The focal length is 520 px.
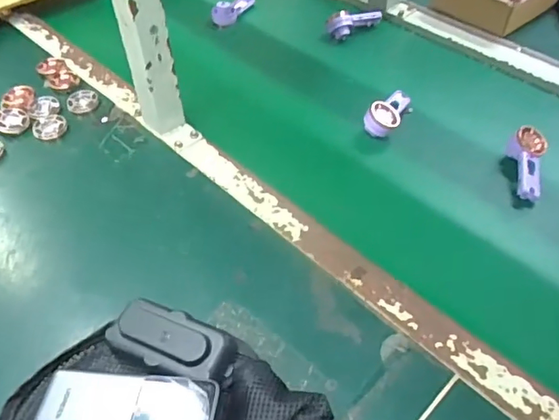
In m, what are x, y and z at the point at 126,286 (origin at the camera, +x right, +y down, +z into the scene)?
(-0.146, 0.073, 0.495)

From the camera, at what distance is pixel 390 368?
0.43 metres

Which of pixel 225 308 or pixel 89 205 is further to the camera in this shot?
pixel 89 205

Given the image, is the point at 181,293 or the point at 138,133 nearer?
the point at 181,293

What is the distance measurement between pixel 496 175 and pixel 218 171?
12.32 inches

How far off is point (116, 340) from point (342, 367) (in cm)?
18.9

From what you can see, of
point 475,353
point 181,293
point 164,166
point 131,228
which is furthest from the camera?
point 164,166

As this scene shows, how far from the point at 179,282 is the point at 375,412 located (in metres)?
0.21

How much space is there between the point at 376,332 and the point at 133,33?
38.1 centimetres

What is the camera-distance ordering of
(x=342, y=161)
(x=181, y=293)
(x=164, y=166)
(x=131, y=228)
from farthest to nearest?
(x=342, y=161) > (x=164, y=166) > (x=131, y=228) > (x=181, y=293)

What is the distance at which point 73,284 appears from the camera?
49.9cm

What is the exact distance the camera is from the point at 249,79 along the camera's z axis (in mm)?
783

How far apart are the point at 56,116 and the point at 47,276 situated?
0.23 metres

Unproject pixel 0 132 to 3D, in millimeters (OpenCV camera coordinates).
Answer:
(-336, -93, 625)

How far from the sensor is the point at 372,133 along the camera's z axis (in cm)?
62.5

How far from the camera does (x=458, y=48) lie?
2.469 ft

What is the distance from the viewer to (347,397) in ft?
1.39

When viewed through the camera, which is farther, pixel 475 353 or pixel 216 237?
pixel 216 237

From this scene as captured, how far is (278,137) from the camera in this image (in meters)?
0.73

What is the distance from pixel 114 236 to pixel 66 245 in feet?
0.16

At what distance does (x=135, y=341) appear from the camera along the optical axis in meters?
0.41

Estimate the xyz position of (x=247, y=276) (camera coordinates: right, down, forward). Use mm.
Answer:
(-31, 63, 498)

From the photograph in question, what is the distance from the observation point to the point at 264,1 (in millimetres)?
862
